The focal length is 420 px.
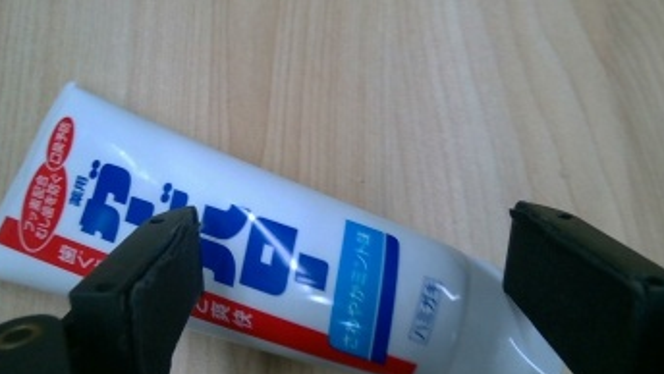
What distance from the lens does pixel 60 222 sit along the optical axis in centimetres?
11.1

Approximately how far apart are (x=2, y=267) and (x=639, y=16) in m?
0.240

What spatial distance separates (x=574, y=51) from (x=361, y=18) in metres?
0.083

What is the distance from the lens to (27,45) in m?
0.136

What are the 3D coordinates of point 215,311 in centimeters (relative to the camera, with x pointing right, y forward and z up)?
(-3.1, 10.9, -3.3)

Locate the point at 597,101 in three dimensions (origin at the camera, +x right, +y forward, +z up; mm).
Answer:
(100, 161, 32)

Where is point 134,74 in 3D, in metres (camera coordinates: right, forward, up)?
(-0.066, 0.139, 0.038)

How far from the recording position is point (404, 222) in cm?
14.1

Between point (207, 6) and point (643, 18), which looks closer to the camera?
point (207, 6)

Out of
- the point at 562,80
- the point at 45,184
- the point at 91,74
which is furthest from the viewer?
the point at 562,80

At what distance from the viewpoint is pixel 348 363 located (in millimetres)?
110

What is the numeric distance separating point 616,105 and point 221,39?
14.8cm

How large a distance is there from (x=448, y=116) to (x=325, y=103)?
0.044 m

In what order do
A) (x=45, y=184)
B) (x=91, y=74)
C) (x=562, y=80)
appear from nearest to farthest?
(x=45, y=184)
(x=91, y=74)
(x=562, y=80)

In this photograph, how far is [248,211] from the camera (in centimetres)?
11.2

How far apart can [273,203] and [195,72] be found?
6.0 centimetres

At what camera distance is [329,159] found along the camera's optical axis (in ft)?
0.465

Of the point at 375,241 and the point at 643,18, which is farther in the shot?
the point at 643,18

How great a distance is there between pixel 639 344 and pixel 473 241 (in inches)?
3.17

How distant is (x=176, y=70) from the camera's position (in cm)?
14.2

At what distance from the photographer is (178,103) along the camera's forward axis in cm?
13.9

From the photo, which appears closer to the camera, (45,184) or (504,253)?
(45,184)

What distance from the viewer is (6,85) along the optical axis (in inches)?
5.22
